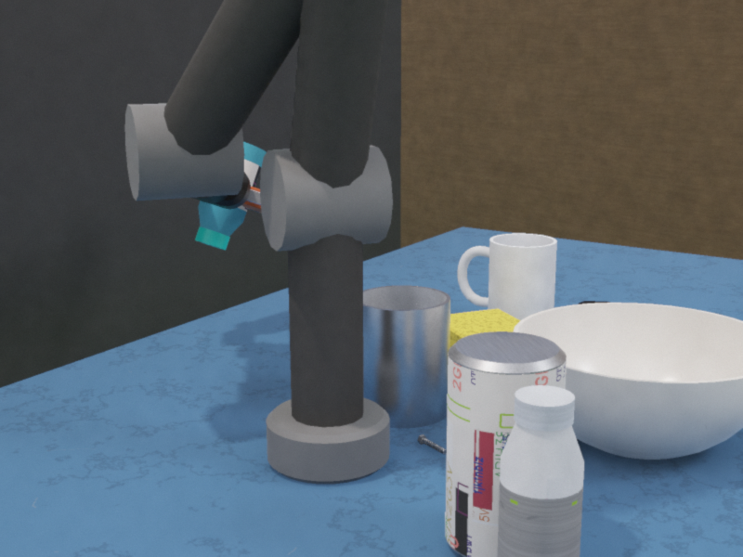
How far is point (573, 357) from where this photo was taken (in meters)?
0.811

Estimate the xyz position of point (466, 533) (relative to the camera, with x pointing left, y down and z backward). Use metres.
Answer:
(-0.054, 0.144, -0.571)

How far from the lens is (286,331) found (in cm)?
100.9

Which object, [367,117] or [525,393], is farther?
[367,117]

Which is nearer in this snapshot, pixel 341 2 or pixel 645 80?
pixel 341 2

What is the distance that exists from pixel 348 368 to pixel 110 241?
50.6cm

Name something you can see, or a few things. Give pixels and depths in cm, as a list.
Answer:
- bowl (651,356): 81.5 cm
- mug (514,274): 97.5 cm

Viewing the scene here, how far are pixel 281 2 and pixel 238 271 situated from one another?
0.715m

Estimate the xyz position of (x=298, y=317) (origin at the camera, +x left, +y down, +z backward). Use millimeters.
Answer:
(48, 26, -669)

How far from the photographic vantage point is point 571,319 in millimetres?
815

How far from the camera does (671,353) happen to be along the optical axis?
0.810 m

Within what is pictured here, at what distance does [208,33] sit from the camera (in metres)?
0.631

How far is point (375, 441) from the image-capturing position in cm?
68.0

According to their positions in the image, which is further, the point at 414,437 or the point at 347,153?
the point at 414,437

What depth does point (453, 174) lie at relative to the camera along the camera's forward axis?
14.824 feet

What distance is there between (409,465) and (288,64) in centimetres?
74.2

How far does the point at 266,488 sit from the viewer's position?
0.669m

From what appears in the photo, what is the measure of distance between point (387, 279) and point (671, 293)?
1.076ft
